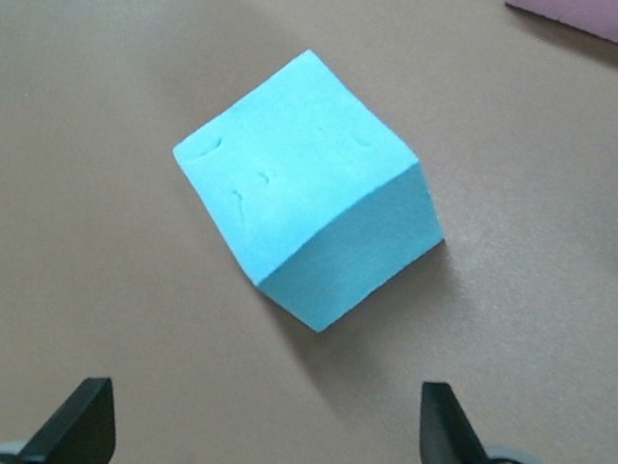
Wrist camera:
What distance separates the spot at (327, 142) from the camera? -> In camera coordinates, the spot at (327, 142) has a depth of 170 millimetres.
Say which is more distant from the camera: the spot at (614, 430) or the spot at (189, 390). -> Comparing the spot at (614, 430) with the spot at (189, 390), the object at greater depth is the spot at (189, 390).
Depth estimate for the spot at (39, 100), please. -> Along the camera's viewing axis, the spot at (39, 100) is 322 millimetres out.
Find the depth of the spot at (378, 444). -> In camera coordinates, the spot at (378, 444) has a depth of 189 millimetres.
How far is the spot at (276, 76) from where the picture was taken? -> The camera is separated from the spot at (276, 76) by 187 millimetres.
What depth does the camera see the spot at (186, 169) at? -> The depth of the spot at (186, 169) is 183 millimetres.
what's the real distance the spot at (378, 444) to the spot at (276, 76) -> Taking depth into account, the spot at (378, 444) and the spot at (276, 76) are 129 millimetres apart.
